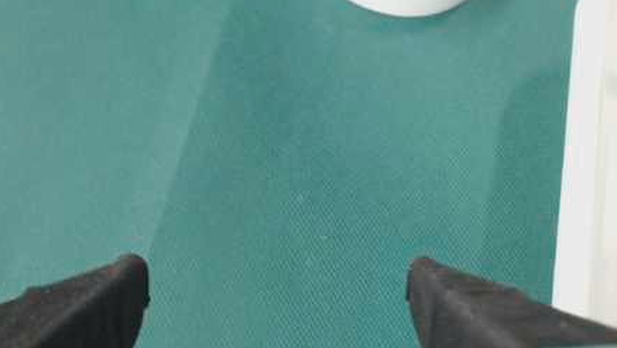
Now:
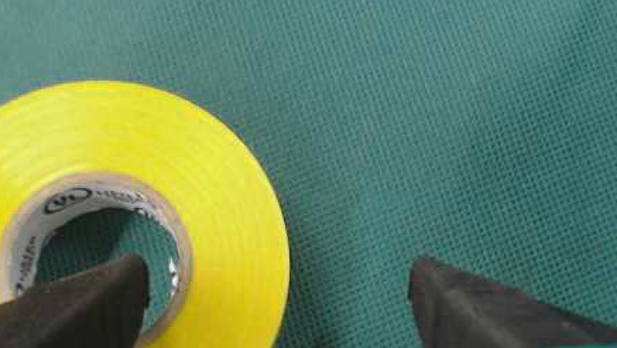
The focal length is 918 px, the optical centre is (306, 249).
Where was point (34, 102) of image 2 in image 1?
out of view
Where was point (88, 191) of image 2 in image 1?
out of view
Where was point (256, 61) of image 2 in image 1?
out of view
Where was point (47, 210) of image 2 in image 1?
out of view
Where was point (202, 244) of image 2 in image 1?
out of view
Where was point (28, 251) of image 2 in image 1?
out of view
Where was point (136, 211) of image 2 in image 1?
out of view
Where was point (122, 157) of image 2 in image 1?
out of view
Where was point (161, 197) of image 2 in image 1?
out of view
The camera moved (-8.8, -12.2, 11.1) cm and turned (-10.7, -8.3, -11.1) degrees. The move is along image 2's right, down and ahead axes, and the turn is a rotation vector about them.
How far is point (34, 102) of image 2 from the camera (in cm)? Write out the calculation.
Same point in image 1: out of view, so can't triangulate
Depth ≈ 17.7 cm
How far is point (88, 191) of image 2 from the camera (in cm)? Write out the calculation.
Same point in image 1: out of view, so can't triangulate
Depth ≈ 18.0 cm
